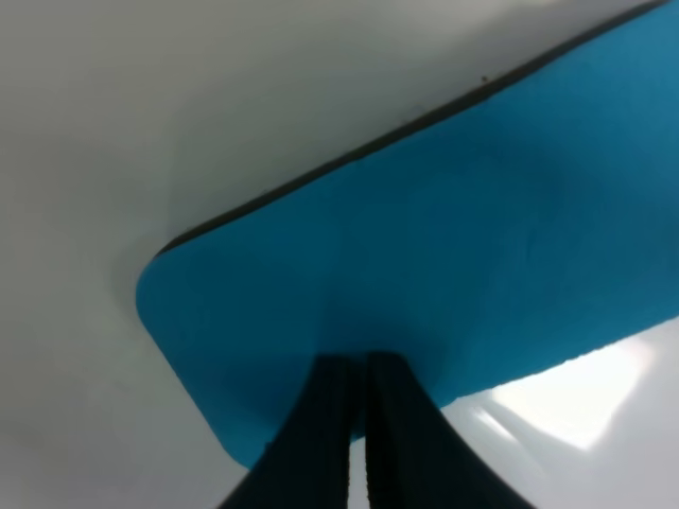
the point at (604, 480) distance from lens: 11.0 cm
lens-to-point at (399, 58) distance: 11.2 cm
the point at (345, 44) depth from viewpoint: 11.2 cm
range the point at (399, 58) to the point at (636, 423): 7.1 cm
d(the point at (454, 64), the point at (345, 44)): 1.9 cm
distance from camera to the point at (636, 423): 9.9 cm
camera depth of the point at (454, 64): 11.2 cm
